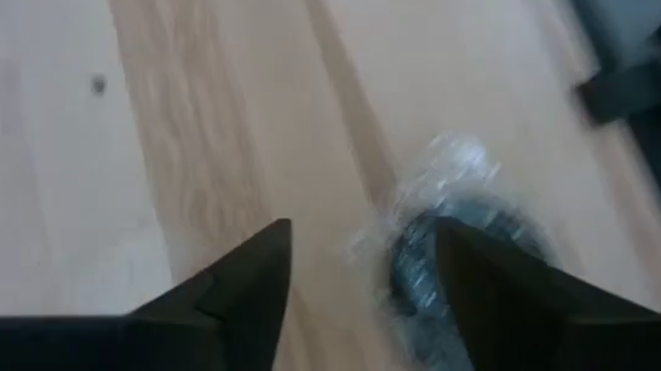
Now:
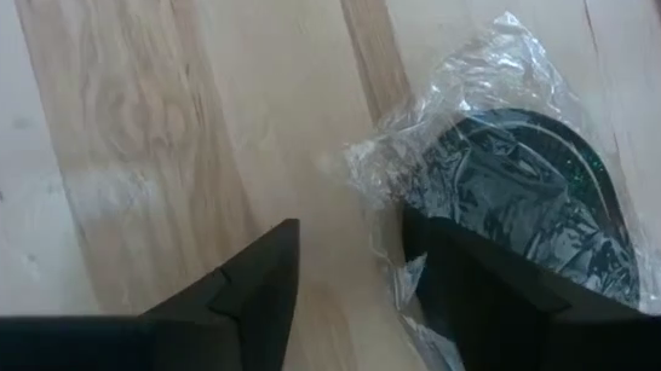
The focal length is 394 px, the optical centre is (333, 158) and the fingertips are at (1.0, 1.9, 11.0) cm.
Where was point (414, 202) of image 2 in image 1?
[400, 268]
